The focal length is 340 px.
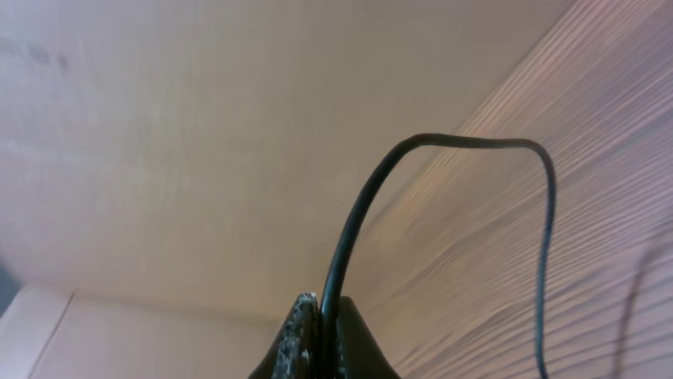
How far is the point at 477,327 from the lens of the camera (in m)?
0.377

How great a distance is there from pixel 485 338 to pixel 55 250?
92.5cm

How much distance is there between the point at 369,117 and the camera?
481 mm

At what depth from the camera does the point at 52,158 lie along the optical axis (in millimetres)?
545

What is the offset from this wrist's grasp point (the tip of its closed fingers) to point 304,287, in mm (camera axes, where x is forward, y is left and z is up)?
(848, 80, -242)

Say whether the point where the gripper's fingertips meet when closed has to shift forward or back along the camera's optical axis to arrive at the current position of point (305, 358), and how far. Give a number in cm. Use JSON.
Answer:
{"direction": "back", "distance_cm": 3.3}

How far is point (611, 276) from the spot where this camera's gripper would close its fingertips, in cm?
28.4

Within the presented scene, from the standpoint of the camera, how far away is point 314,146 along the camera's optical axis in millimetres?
525

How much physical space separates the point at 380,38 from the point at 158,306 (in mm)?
1109

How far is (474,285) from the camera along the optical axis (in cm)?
39.5

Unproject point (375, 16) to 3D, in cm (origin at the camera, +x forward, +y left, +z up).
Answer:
(36.9, -4.6, 18.6)

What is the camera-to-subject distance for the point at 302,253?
802mm

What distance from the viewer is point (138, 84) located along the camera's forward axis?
438mm

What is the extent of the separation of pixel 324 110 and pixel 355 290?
14.48 inches

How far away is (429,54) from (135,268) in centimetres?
86.6

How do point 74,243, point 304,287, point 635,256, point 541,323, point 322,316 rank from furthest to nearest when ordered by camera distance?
point 304,287, point 74,243, point 541,323, point 635,256, point 322,316

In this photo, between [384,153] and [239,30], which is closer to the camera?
[239,30]

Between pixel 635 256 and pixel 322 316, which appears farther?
pixel 635 256

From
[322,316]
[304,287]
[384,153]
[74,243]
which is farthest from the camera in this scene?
[304,287]

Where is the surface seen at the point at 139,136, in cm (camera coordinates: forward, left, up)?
(50.8, 29.1, 7.7)

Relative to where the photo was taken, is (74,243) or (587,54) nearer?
(587,54)

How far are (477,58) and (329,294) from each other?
0.412 metres

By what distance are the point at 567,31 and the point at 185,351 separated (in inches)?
48.60

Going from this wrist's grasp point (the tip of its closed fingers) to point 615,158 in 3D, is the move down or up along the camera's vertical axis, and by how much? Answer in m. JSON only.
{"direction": "up", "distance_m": 0.060}

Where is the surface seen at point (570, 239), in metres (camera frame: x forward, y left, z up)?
(0.306, -0.215, -0.047)

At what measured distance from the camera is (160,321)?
109.6cm

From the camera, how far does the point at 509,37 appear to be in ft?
1.280
